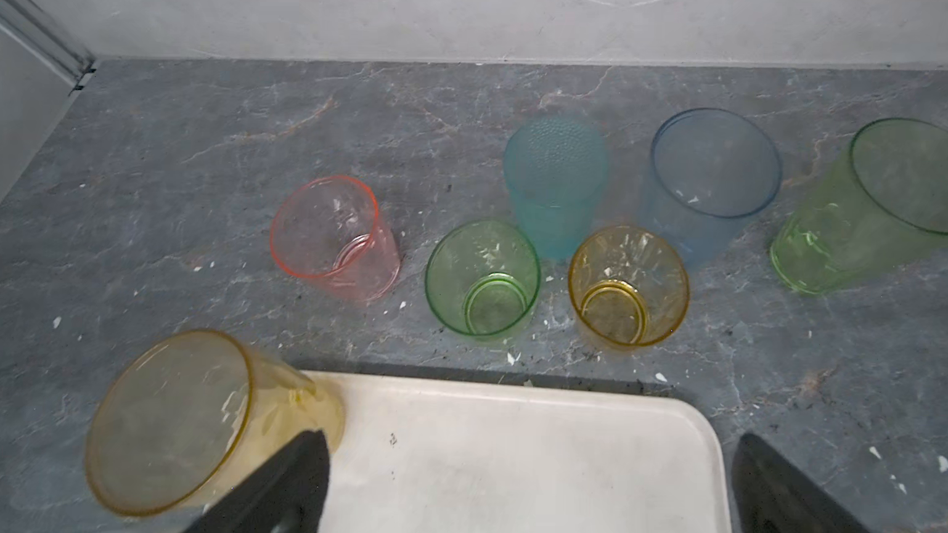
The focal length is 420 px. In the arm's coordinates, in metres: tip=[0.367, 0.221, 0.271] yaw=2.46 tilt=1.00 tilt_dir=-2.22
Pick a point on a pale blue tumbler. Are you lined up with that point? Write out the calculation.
Pale blue tumbler: at (685, 204)
Where the gripper would land if it went straight down: (551, 470)
Error right in the image: about 0.086 m
Error up in the image: about 0.132 m
Image right, in the arm's axes = (cos(yaw), sin(yaw)) = (cos(2.46), sin(2.46)) = (-0.777, 0.630)
Image up, in the arm's axes = (-sin(yaw), cos(yaw)) = (-0.630, -0.777)
Move = error right * image right + error up * image up = 0.086 * (-0.777, 0.630) + 0.132 * (-0.630, -0.777) = (-0.150, -0.048) m
Target = tip + move = (0.367, 0.221) + (-0.150, -0.048) = (0.217, 0.173) m
Distance to move = sqrt((-0.150)^2 + (-0.048)^2) = 0.157 m
Lined up (within 0.02 m)? 0.157 >= 0.02, so no
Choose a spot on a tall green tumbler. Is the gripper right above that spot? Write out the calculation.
Tall green tumbler: at (923, 163)
Where the gripper would land if it went straight down: (551, 470)
Error right in the image: about 0.259 m
Error up in the image: about 0.171 m
Image right, in the arm's axes = (cos(yaw), sin(yaw)) = (cos(2.46), sin(2.46)) = (-0.777, 0.630)
Image up, in the arm's axes = (-sin(yaw), cos(yaw)) = (-0.630, -0.777)
Move = error right * image right + error up * image up = 0.259 * (-0.777, 0.630) + 0.171 * (-0.630, -0.777) = (-0.309, 0.030) m
Target = tip + move = (0.367, 0.221) + (-0.309, 0.030) = (0.058, 0.251) m
Distance to move = sqrt((-0.309)^2 + 0.030^2) = 0.310 m
Lined up (within 0.02 m)? 0.310 >= 0.02, so no
